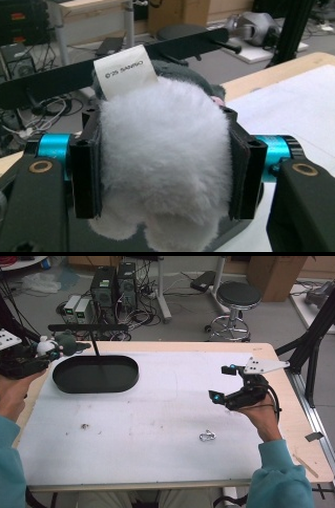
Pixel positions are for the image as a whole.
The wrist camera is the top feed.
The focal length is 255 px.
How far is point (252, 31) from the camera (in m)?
2.264
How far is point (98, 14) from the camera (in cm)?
185.6
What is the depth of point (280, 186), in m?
0.067
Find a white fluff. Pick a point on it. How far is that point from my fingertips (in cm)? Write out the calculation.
Where the fingertips would meet: pixel (154, 128), depth ≈ 11.4 cm
White fluff: pixel (159, 158), depth ≈ 7.7 cm
Ahead = object depth − fingertip depth = 7.7 − 11.4 = -3.7 cm
Right of the fingertips ≈ -0.1 cm
Down from the fingertips ≈ 0.7 cm
Distance = √(ahead² + right² + down²) = √((-3.7)² + (-0.1)² + 0.7²) = 3.8 cm
